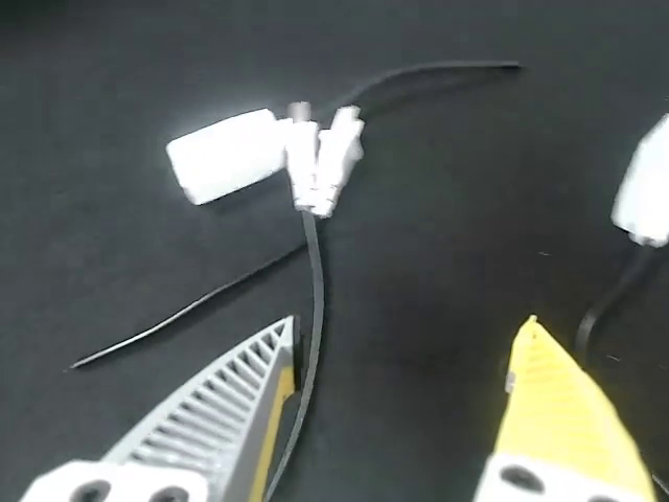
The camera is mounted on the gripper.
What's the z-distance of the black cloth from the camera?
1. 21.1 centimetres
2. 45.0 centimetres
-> 1
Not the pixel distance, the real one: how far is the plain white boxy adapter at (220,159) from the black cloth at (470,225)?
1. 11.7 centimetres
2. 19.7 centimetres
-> 1
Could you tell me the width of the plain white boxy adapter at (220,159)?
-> 3.1 centimetres
